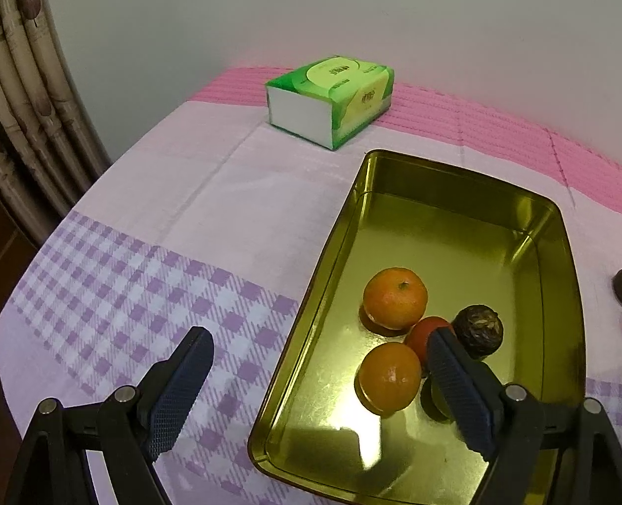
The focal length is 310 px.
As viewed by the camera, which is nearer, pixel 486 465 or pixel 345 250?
pixel 486 465

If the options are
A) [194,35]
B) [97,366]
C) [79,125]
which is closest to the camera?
[97,366]

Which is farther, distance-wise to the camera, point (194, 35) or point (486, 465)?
point (194, 35)

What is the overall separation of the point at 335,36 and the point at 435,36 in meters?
0.156

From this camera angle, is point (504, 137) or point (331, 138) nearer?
point (331, 138)

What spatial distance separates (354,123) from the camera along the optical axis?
1.031 ft

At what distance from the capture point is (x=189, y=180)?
0.296 metres

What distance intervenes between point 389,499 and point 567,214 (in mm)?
327

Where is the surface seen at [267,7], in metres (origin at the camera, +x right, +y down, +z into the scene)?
(-0.076, -0.404, 0.379)

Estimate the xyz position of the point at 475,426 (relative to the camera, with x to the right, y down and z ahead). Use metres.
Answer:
(0.045, 0.048, 0.065)

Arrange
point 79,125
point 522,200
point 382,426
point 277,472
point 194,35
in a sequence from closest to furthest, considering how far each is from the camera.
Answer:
point 277,472 < point 382,426 < point 522,200 < point 194,35 < point 79,125

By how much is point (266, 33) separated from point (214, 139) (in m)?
0.257

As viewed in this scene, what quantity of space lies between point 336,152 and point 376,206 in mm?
89

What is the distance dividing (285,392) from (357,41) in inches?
18.65

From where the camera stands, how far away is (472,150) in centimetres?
31.2

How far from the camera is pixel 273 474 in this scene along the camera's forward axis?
0.108m

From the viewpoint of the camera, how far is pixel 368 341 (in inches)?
7.52

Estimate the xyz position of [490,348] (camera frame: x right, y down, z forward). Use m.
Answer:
(0.113, 0.061, 0.162)

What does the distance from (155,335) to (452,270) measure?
22.8 centimetres

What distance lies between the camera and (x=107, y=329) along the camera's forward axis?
0.652 feet

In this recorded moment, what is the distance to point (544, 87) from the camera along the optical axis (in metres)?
0.305

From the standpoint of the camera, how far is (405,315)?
173 mm

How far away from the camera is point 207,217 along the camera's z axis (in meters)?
0.261
